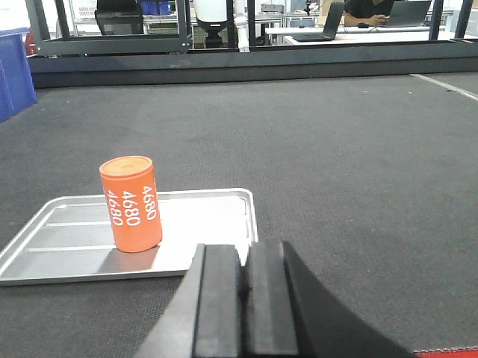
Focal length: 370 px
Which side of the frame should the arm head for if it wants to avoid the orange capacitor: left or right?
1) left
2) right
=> 2
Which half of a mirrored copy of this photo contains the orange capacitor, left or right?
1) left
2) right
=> 2
